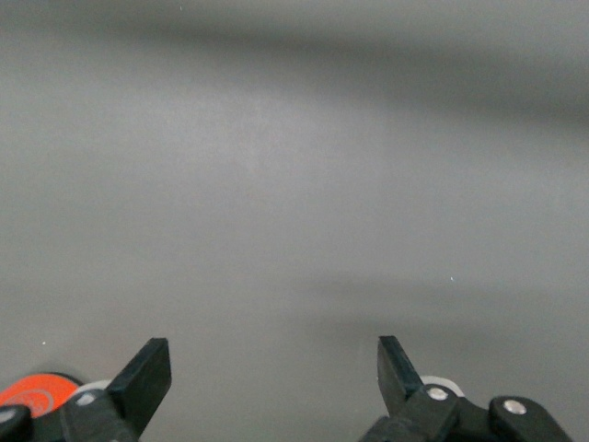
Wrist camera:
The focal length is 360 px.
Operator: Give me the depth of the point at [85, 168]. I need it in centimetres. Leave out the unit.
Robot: 61
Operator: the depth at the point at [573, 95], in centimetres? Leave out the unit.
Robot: 56
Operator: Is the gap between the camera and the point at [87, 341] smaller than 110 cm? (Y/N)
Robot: Y
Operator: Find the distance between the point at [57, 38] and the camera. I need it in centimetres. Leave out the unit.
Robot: 59
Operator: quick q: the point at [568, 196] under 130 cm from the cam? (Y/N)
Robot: Y
